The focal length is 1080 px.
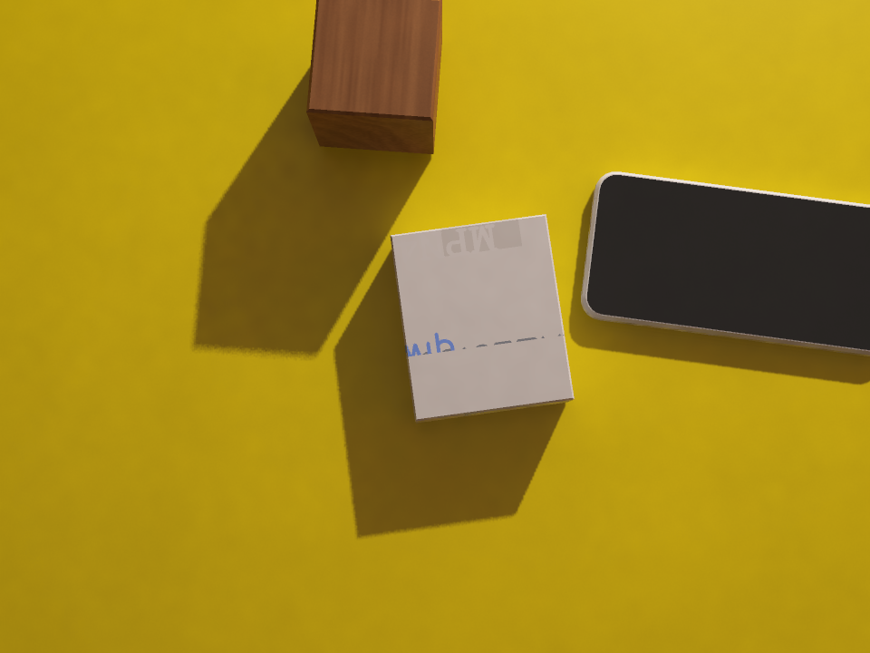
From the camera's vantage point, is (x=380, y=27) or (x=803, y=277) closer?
(x=380, y=27)

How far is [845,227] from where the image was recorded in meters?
0.506

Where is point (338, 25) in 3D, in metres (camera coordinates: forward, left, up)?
(0.470, 0.042, 0.130)

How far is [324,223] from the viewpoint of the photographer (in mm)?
516

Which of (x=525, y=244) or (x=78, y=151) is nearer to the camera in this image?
(x=525, y=244)

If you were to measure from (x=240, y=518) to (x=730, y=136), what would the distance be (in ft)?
0.965

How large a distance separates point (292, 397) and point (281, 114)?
136mm

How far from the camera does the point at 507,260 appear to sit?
0.485 m

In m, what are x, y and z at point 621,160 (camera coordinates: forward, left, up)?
(0.519, -0.089, 0.079)

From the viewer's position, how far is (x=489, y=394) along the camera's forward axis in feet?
1.569

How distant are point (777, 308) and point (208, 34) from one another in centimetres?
30.1

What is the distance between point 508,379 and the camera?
479mm

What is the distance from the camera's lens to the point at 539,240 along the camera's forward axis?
0.486 meters

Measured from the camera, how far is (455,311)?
0.482 meters

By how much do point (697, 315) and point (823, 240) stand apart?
2.73 inches

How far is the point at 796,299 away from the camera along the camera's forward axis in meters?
0.503

